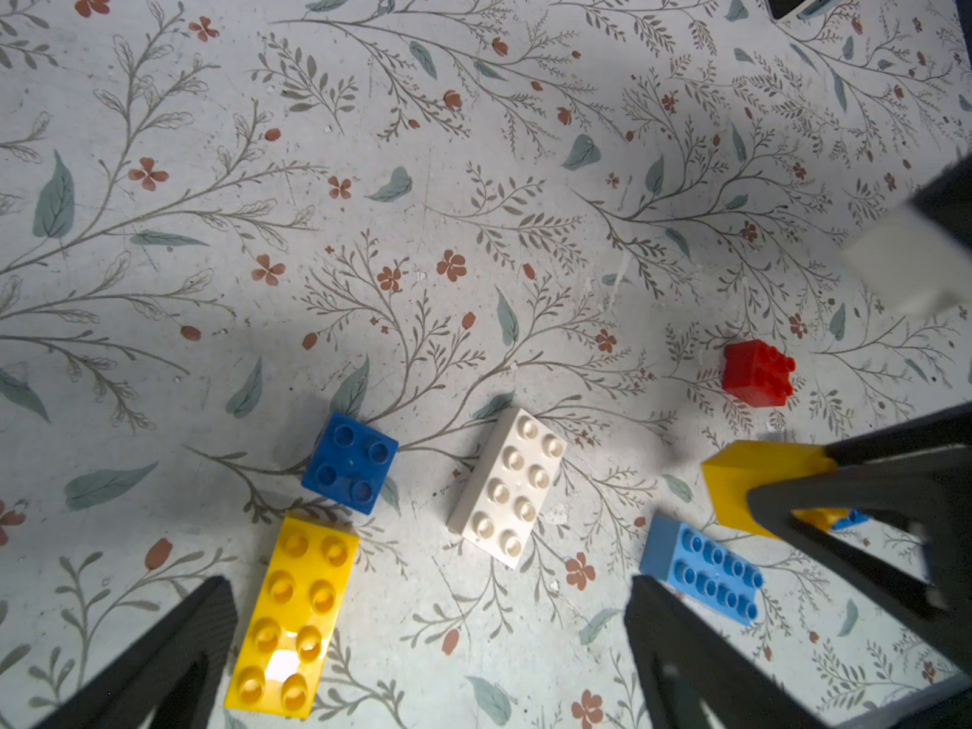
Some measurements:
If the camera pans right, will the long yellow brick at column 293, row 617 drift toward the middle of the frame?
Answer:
no
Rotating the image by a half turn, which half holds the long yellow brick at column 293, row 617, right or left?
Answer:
right
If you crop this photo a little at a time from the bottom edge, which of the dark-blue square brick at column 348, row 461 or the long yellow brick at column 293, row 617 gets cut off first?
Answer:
the long yellow brick
